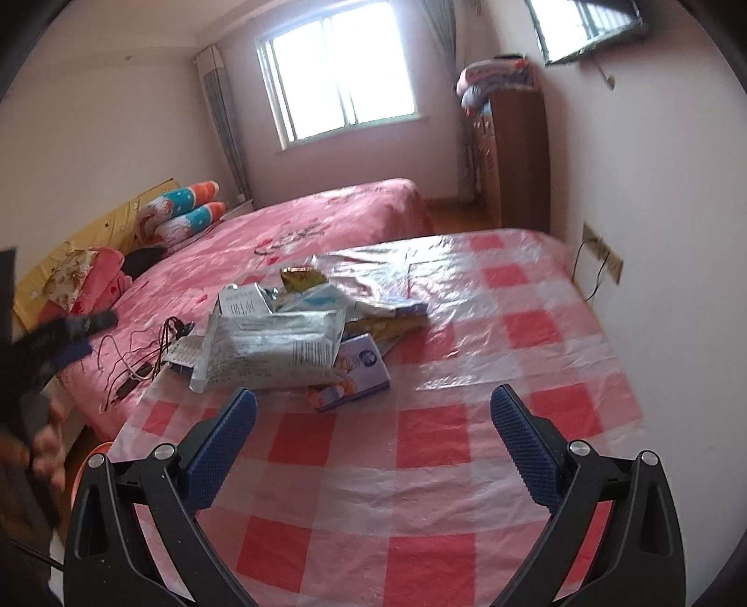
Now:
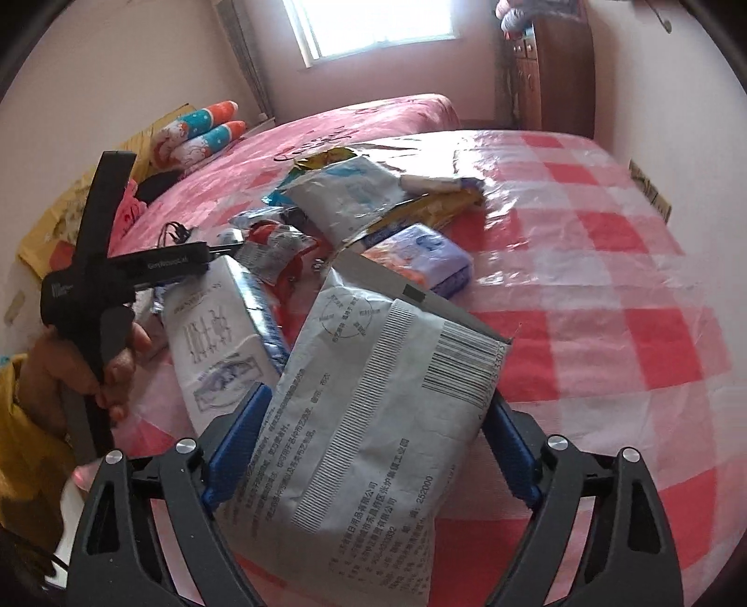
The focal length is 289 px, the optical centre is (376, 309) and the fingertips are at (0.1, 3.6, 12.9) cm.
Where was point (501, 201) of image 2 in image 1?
[442, 316]
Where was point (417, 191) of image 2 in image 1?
[364, 313]
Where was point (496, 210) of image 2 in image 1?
[437, 325]
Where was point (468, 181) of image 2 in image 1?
[404, 310]
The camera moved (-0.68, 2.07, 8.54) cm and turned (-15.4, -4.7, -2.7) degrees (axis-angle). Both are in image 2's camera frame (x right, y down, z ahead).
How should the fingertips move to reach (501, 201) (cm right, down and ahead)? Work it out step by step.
In image 1: (442, 316)
Lens distortion: too large to triangulate
Depth by eye ≈ 22.4 cm
Right of the camera ≈ 11.0 cm
Down from the camera ≈ -9.5 cm
From the fingertips = (right, down, depth) − fingertips = (11.0, -9.5, 22.4) − (0.1, 3.6, 12.9) = (10.9, -13.1, 9.5) cm
Between the fingers? no
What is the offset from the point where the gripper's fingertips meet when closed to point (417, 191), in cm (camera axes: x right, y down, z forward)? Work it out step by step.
In image 1: (364, 313)
Lens distortion: too large to triangulate
Depth by eye ≈ 20.7 cm
Right of the camera ≈ 3.1 cm
Down from the camera ≈ -9.1 cm
From the fingertips = (right, down, depth) − fingertips = (3.1, -9.1, 20.7) − (0.1, 3.6, 12.9) = (3.0, -12.7, 7.8) cm
Between the fingers? no
